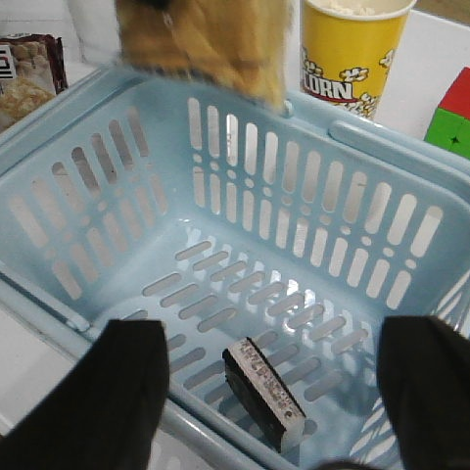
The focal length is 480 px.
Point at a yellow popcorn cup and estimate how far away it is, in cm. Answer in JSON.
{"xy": [349, 48], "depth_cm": 46.0}
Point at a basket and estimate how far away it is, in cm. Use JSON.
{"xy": [149, 196], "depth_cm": 45.0}
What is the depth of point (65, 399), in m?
0.084
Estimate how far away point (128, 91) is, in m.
0.373
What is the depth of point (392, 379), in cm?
10.4
